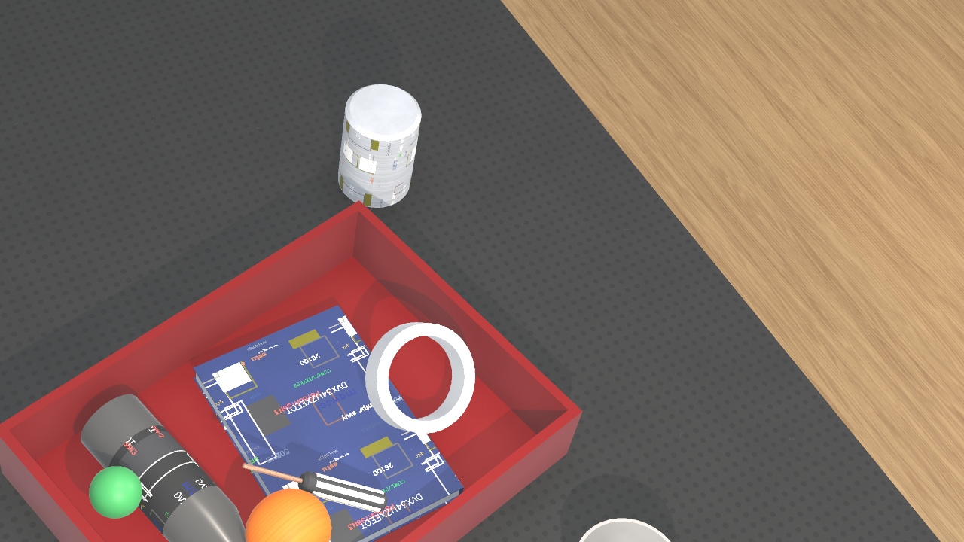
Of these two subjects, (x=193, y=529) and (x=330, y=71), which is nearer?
(x=193, y=529)

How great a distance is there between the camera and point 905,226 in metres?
2.682

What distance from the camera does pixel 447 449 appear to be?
1.417 metres

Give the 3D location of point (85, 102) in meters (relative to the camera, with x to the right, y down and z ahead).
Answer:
(-0.408, -0.173, 1.604)

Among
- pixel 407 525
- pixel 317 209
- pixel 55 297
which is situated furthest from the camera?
pixel 317 209

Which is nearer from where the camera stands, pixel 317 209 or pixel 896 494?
pixel 896 494

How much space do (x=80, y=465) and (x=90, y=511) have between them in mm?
46

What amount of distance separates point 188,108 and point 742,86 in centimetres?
144.9

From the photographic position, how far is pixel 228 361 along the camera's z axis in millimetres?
1418

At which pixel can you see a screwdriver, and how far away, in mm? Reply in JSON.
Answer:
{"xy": [334, 489], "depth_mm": 1299}

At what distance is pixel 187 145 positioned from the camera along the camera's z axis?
1.589m

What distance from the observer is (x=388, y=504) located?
4.443 feet

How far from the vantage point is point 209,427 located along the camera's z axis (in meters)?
1.395

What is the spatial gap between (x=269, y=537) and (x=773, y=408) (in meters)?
0.524

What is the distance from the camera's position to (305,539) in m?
1.246

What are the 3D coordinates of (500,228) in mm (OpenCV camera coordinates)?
(19, -43, 1583)

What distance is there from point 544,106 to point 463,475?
0.472m

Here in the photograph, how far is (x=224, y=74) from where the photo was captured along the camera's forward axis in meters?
1.654
